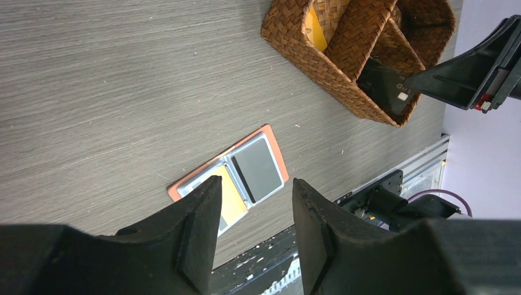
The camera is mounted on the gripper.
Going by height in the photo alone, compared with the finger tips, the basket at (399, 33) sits higher.
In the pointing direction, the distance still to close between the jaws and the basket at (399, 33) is 25.5 centimeters.
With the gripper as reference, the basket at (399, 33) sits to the right.
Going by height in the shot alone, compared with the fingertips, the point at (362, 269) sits lower.
